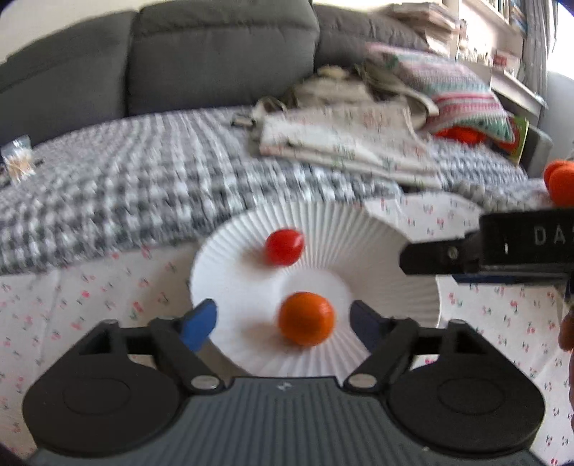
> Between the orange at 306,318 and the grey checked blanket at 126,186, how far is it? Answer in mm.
270 millimeters
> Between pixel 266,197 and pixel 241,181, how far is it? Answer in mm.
39 millimeters
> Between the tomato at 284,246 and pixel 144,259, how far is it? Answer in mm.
159 millimeters
